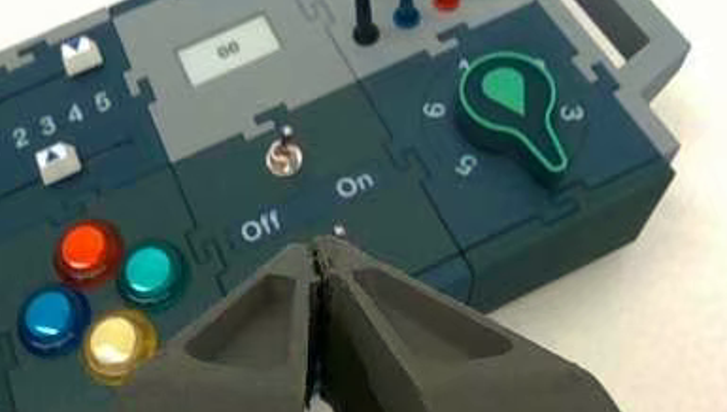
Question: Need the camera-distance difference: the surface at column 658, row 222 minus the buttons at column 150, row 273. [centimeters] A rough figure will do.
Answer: The distance from the camera to the surface at column 658, row 222 exceeds that to the buttons at column 150, row 273 by 10 centimeters.

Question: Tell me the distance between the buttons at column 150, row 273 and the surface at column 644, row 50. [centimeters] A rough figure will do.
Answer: The distance from the buttons at column 150, row 273 to the surface at column 644, row 50 is 25 centimeters.

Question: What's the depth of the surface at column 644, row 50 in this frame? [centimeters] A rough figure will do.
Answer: The estimated depth of the surface at column 644, row 50 from the camera is 39 centimeters.

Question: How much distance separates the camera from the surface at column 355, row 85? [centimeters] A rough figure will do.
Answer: The surface at column 355, row 85 is at a depth of 39 centimeters.

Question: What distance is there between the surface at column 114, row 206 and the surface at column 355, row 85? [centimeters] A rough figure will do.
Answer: Measured point to point, the surface at column 114, row 206 and the surface at column 355, row 85 are 13 centimeters apart.

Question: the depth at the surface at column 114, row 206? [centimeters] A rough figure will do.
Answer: The depth of the surface at column 114, row 206 is 37 centimeters.

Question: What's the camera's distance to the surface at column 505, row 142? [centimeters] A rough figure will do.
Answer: From the lens, the surface at column 505, row 142 is about 36 centimeters away.

